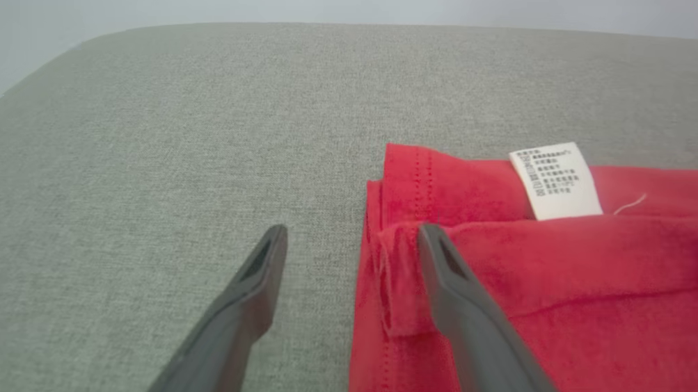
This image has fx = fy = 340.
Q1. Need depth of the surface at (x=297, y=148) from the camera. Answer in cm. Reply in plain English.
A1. The z-distance from the camera to the surface at (x=297, y=148) is 17.8 cm.

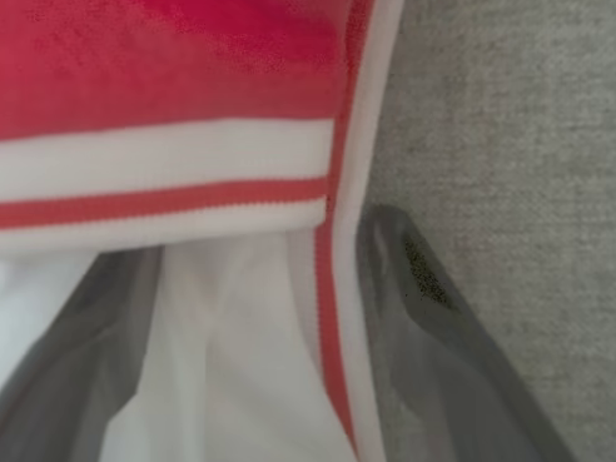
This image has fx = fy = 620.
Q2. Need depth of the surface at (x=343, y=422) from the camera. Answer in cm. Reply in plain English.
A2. The z-distance from the camera to the surface at (x=343, y=422) is 9.9 cm.

